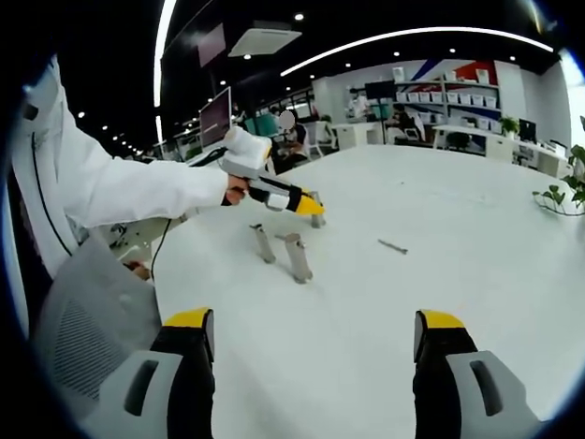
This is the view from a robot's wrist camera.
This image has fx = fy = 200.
What is the distance between the camera and point (320,270) (metres)? Just the number. Answer: 0.263
Could you tell me how far apart point (320,270) and point (416,88) really are (metres)? Just the number. Answer: 5.593
From this vantage point, how far off is point (280,293) (metres)? Just the number. Answer: 0.242
quick q: point (425,368) under 0.2 m from the cam? Answer: yes
